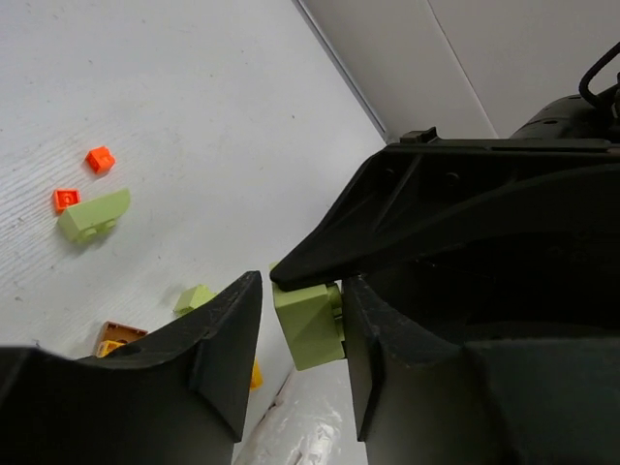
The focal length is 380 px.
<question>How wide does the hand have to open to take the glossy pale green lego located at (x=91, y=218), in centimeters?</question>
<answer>Just about 2.6 cm.</answer>
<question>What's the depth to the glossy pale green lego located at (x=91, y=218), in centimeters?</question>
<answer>Close to 27.6 cm.</answer>
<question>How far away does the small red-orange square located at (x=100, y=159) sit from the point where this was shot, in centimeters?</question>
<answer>Maybe 30.7 cm.</answer>
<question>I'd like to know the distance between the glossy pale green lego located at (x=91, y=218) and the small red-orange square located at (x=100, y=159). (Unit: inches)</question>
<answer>That's roughly 2.4 in.</answer>
